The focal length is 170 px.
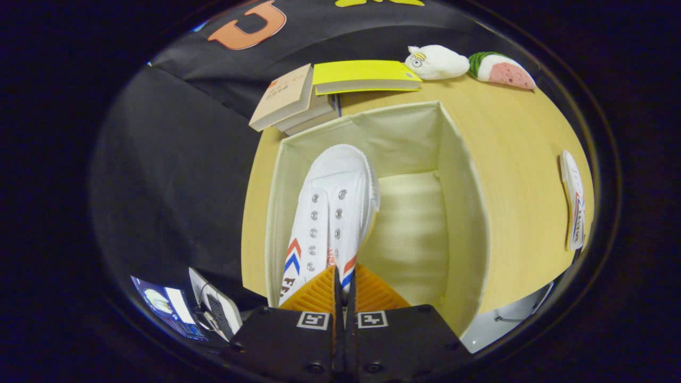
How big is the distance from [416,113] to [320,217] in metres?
0.157

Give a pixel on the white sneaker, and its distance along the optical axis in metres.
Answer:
(332, 213), 0.140 metres

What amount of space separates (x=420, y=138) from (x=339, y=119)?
10.6 centimetres

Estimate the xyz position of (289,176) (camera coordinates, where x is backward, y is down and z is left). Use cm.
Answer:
(-21.1, -2.8, 7.2)

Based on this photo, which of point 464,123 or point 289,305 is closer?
point 289,305

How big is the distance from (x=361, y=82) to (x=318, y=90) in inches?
3.96

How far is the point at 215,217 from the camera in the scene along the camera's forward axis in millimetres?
641

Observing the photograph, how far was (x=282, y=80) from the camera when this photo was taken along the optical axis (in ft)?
1.239

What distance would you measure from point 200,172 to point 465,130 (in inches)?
38.02

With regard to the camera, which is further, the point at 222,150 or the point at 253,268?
the point at 222,150

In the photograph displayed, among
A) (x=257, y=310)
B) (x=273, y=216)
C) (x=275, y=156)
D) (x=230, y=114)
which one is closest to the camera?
(x=257, y=310)

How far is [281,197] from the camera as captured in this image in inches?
7.71

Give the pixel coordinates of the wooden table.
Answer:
(521, 175)

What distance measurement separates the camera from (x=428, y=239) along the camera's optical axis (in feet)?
0.823

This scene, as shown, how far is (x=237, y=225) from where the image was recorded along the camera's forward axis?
2.406 ft

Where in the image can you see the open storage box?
(462, 213)

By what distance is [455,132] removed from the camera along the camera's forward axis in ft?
0.405

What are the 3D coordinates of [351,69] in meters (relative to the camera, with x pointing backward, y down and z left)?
(-0.318, -0.367, -0.015)

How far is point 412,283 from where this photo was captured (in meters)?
0.234

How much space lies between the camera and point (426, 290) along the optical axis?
0.716ft
